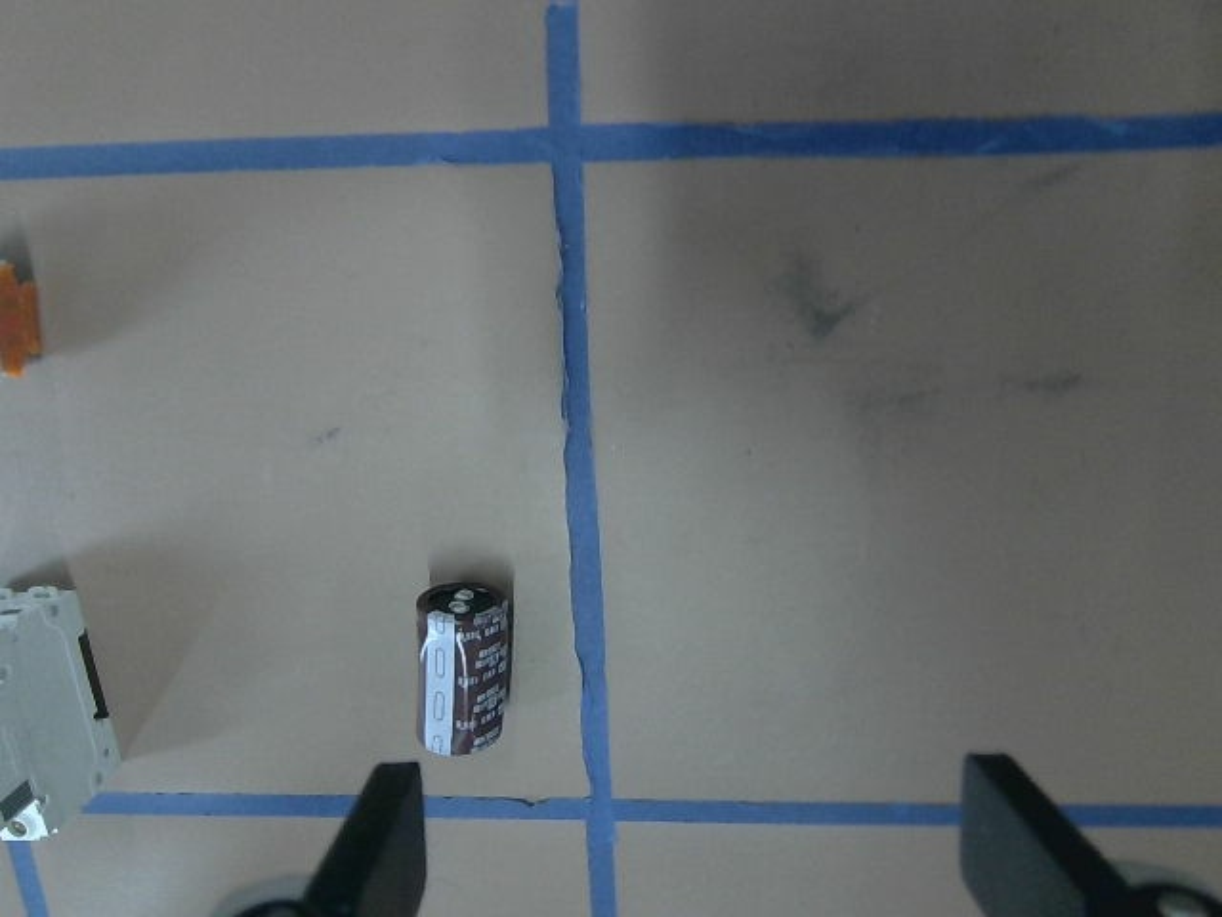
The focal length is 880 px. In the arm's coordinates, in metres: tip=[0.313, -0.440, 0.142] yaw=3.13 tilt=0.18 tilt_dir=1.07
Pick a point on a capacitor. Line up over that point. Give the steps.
Capacitor: at (464, 619)
Going straight down, the gripper lands at: (687, 521)
Offset right in the image ≈ -0.071 m
Offset up in the image ≈ -0.025 m
Image right, in the arm's axes = (cos(yaw), sin(yaw)) = (cos(3.13), sin(3.13)) = (-1.000, 0.012)
Image up, in the arm's axes = (-sin(yaw), cos(yaw)) = (-0.012, -1.000)
Move = offset right · image right + offset up · image up = -0.071 · (-1.000, 0.012) + (-0.025) · (-0.012, -1.000) = (0.071, 0.024) m
New position = tip + move = (0.313, -0.440) + (0.071, 0.024) = (0.384, -0.416) m
Length of the move = √(0.071² + 0.024²) = 0.075 m
Lined up before moving (within 0.02 m)? 0.075 ≥ 0.02, so no
